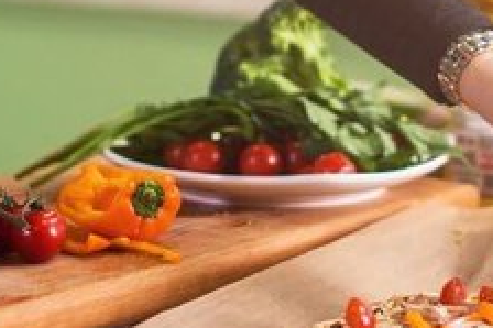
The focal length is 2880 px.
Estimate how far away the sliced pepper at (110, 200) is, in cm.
185.4
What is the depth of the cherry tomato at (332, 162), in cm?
199.2
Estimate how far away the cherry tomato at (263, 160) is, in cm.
200.5
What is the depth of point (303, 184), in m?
1.988
